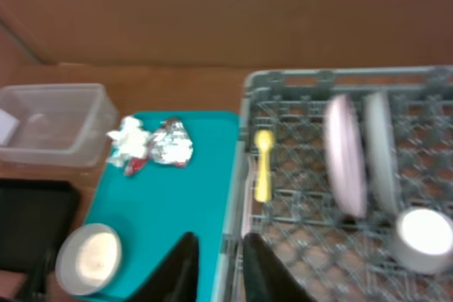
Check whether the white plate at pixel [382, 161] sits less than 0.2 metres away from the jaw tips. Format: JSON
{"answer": false}
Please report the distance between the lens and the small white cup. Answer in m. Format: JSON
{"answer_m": 0.344}
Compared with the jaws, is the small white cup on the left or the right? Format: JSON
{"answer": "right"}
